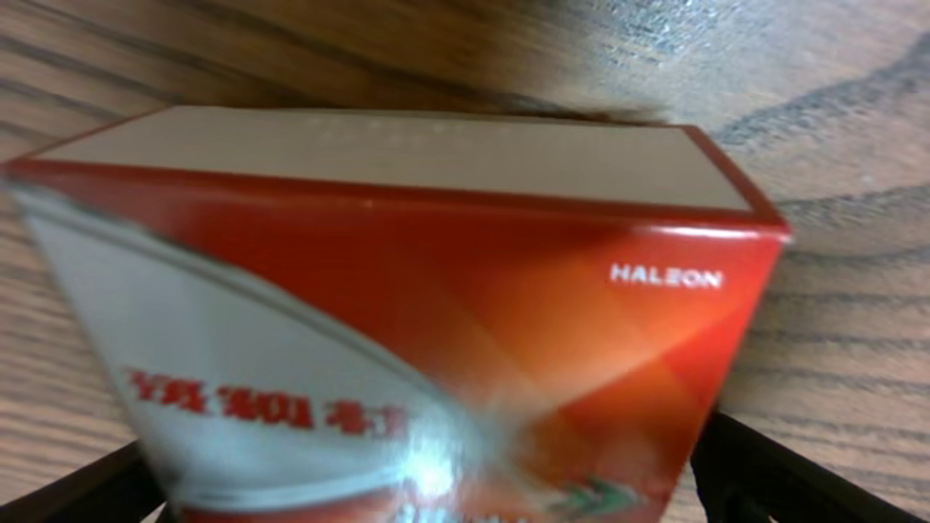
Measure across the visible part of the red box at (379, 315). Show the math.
Real size ≈ 7.4 cm
Opposite edges: (76, 313), (749, 318)
Size in the image = √((749 − 76)² + (318 − 313)²) = 673 px
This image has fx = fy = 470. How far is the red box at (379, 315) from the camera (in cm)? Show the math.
Distance = focal length × real size ÷ size in the image = 470 × 7.4 ÷ 673 = 5.2 cm
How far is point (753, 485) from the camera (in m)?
0.076
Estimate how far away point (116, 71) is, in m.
0.067
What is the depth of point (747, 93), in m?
0.063
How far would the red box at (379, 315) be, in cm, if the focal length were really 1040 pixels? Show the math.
Distance = focal length × real size ÷ size in the image = 1040 × 7.4 ÷ 673 = 11.4 cm
